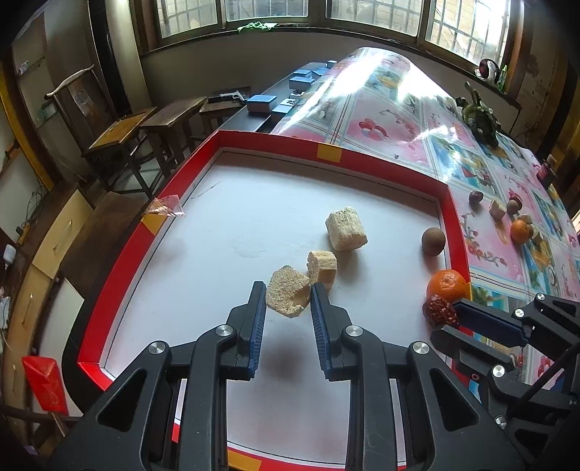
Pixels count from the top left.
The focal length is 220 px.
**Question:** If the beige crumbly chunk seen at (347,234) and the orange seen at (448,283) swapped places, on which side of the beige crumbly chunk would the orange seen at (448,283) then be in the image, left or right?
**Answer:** left

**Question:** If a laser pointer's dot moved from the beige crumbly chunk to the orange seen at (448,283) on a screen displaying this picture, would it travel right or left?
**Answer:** right

